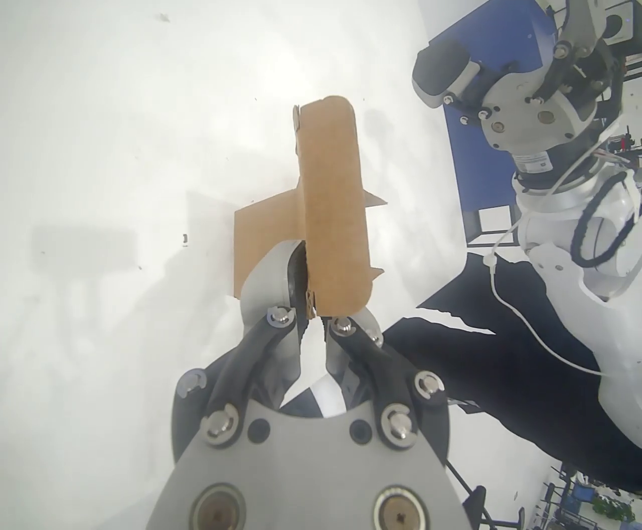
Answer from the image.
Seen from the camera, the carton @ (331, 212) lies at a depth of 9.2 cm.
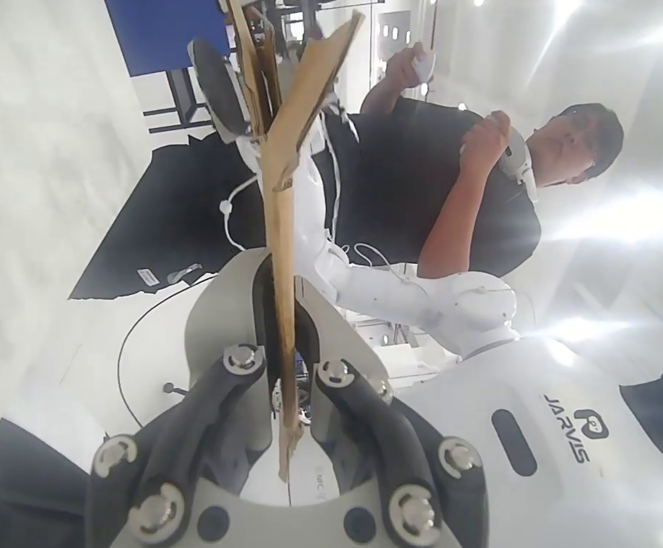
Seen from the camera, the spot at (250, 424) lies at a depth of 8.5 cm.
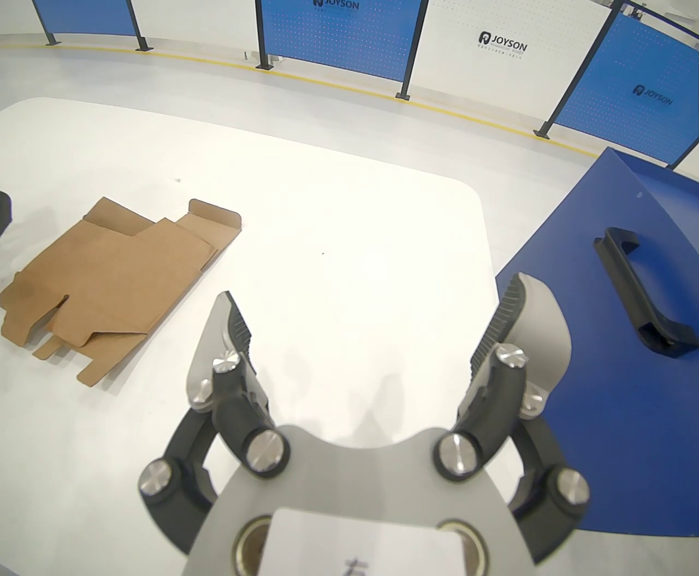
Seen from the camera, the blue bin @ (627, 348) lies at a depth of 23.3 cm.
